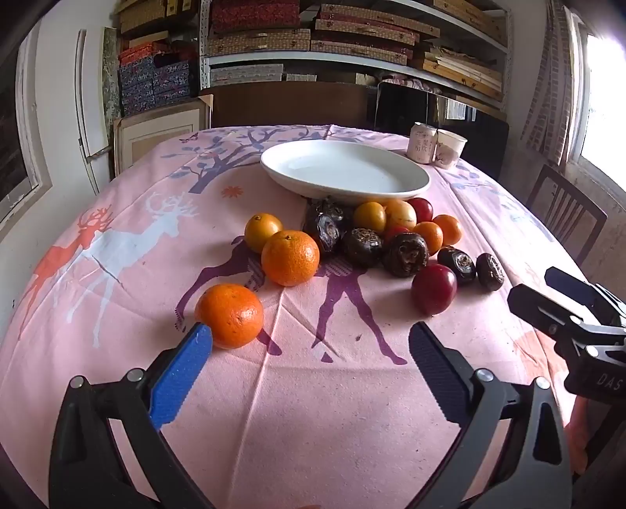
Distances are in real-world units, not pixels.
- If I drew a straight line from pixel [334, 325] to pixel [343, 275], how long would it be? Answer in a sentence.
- That's roughly 5.3 cm.
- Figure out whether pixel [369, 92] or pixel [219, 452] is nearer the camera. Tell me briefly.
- Pixel [219, 452], I think.
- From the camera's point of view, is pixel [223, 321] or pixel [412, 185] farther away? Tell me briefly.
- pixel [412, 185]
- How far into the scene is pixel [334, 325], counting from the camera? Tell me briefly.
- About 17.2 cm.
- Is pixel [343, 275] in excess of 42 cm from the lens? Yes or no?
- No.
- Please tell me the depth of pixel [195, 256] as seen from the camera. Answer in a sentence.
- It's 21.9 cm away.
